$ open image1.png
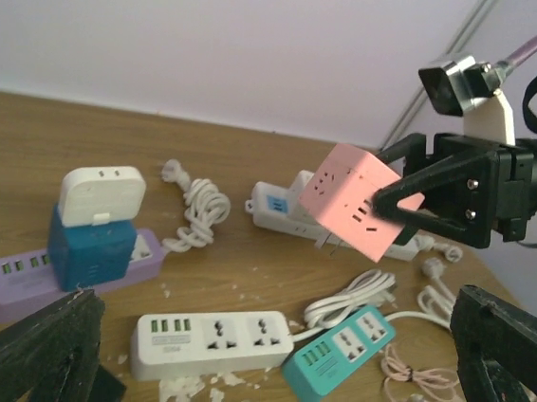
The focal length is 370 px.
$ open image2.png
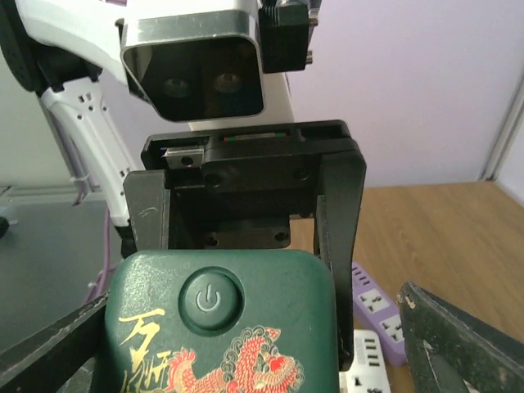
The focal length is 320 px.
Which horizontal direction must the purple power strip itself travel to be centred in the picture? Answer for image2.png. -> Left
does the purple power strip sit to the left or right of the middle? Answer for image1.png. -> Left
